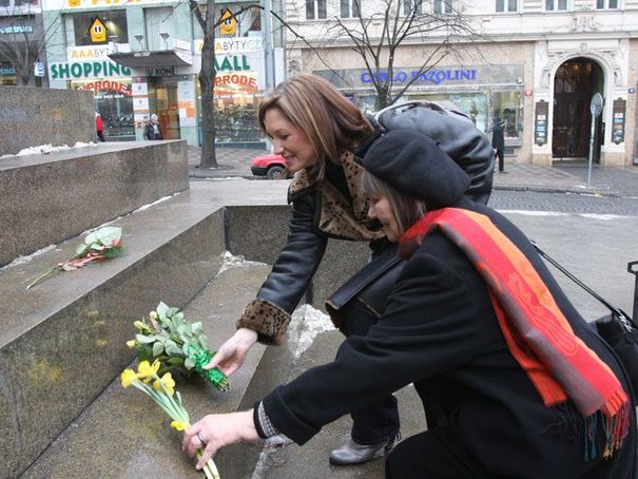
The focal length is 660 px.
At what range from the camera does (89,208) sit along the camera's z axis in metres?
3.88

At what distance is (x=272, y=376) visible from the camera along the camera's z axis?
10.6ft

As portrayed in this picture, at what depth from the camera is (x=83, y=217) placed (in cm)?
381

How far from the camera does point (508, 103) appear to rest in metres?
24.3

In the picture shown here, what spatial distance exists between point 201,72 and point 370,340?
19.1 m

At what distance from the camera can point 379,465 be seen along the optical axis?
2.79 meters

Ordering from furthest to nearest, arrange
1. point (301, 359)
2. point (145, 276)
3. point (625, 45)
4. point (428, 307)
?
1. point (625, 45)
2. point (301, 359)
3. point (145, 276)
4. point (428, 307)

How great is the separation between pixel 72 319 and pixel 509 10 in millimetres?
24794

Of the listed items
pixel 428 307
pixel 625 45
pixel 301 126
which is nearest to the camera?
pixel 428 307

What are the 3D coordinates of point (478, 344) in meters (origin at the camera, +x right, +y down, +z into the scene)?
(0.39, 0.25, 1.60)

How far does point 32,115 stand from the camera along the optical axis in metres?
4.44

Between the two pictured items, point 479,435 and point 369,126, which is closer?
point 479,435

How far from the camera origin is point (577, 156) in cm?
2627

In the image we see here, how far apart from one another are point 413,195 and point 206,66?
18759mm

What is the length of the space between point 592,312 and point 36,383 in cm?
485

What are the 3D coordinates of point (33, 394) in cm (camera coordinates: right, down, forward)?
(-93, 50, 213)

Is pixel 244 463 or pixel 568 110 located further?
pixel 568 110

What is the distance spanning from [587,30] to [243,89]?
13144mm

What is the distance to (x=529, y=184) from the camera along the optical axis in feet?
59.1

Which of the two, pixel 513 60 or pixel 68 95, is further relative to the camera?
pixel 513 60

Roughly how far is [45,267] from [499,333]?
86.0 inches

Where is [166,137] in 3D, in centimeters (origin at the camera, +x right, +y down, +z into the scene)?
(-669, -445, 2872)

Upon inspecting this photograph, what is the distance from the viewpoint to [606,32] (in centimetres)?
2347
